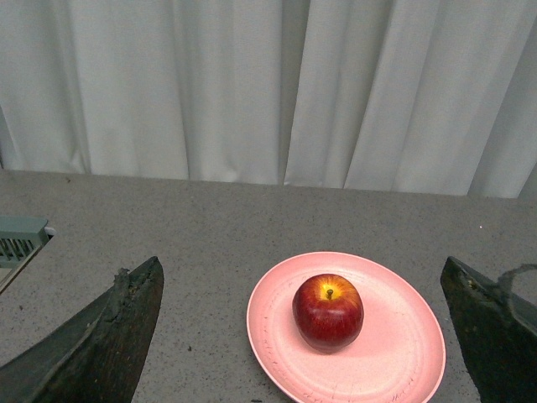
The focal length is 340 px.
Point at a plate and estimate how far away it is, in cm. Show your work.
Position in the image: (394, 363)
Endpoints: (247, 327), (439, 327)
Apparent span = 439 - 247 = 192 px
True span ≈ 22.5 cm
Distance from the camera = focal length × true span / apparent span = 340 × 22.5 / 192 = 39.8 cm
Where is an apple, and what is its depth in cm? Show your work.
Position in the image: (327, 302)
Endpoints: (311, 277), (345, 345)
Apparent span = √((345 - 311)² + (345 - 277)²) = 76 px
True span ≈ 8.0 cm
Distance from the camera = focal length × true span / apparent span = 340 × 8.0 / 76 = 35.8 cm
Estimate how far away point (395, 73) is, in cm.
57.4
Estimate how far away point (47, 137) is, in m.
0.667
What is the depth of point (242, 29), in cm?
55.2
